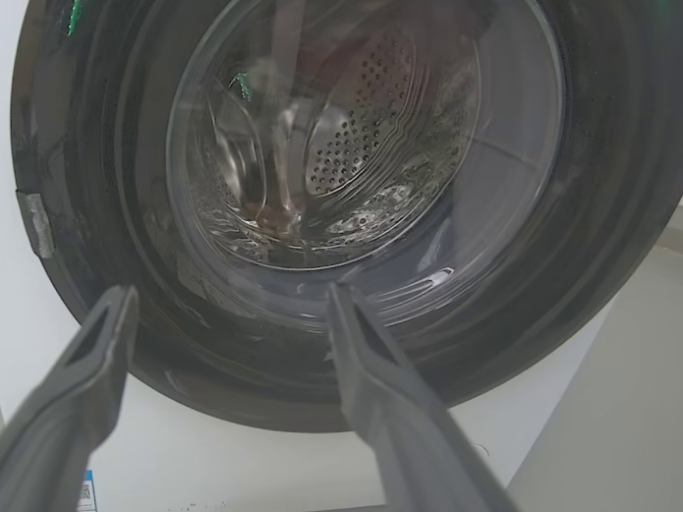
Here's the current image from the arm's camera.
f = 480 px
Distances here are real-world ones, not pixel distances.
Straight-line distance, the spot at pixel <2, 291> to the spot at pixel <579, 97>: 454 mm.
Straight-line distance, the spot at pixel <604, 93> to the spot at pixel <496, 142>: 80 mm.
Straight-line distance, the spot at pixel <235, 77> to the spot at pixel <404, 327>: 262 mm.
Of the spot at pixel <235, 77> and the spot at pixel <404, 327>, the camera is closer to the spot at pixel <235, 77>.
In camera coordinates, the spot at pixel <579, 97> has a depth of 382 mm.
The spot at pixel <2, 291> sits 333 mm from the camera.
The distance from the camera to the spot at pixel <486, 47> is 385 mm.
